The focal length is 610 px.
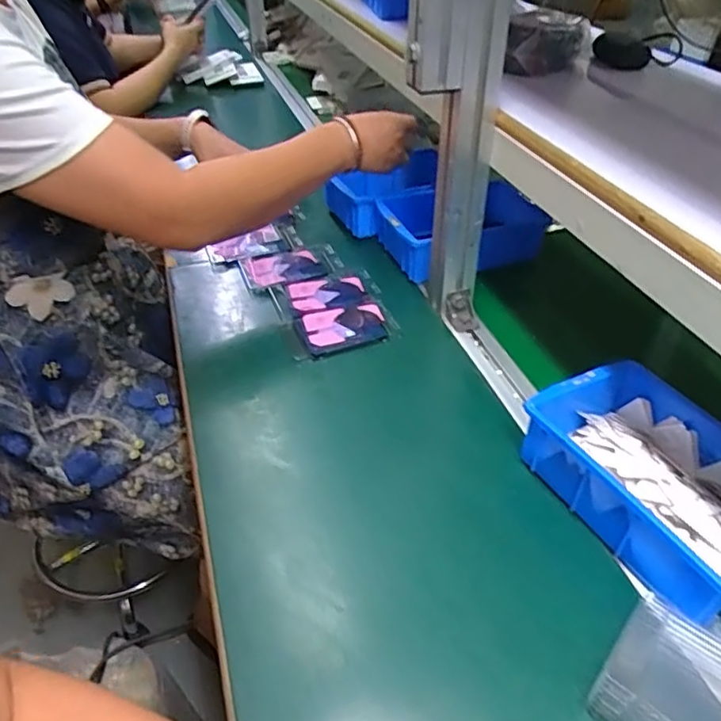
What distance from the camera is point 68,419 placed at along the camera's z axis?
779 mm

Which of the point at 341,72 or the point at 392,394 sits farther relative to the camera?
the point at 341,72

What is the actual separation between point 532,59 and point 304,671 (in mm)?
612

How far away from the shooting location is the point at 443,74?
0.533 m

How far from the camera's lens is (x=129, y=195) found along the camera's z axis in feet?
1.941

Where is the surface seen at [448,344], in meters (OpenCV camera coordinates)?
(0.097, -0.018, 0.672)

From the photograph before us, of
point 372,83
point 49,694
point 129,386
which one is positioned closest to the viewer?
point 49,694

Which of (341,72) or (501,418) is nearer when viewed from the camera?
(501,418)

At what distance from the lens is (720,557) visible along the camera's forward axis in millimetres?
439

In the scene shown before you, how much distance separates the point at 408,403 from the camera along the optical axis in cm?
59.9

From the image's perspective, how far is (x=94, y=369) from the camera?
79.6 cm

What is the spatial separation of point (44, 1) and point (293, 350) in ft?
2.904

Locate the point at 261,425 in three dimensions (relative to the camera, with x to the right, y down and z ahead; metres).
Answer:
(-0.092, 0.061, 0.573)

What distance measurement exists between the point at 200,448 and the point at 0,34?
39.8 cm

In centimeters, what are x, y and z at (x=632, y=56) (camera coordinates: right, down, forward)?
(29.6, -33.0, 66.3)

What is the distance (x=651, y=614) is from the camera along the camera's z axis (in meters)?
0.395

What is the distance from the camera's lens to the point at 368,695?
0.399 metres

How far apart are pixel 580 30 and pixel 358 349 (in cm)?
42.1

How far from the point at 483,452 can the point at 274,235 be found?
0.433 meters

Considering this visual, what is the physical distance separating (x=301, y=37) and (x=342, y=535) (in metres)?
1.318

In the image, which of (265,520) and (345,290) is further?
(345,290)

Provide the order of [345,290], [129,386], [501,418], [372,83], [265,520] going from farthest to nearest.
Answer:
[372,83]
[129,386]
[345,290]
[501,418]
[265,520]

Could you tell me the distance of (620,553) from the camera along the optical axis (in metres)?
0.453
